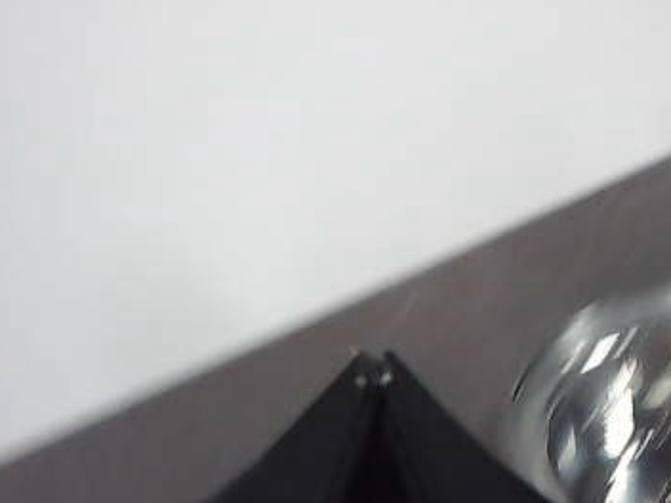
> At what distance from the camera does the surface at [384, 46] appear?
79.6 cm
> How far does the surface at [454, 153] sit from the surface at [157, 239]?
30.9 cm
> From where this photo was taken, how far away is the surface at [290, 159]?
80.3 cm
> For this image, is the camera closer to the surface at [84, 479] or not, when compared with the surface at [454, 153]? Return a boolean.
True
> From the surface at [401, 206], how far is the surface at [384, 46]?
16.7 cm
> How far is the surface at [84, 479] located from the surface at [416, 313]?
32.1 cm
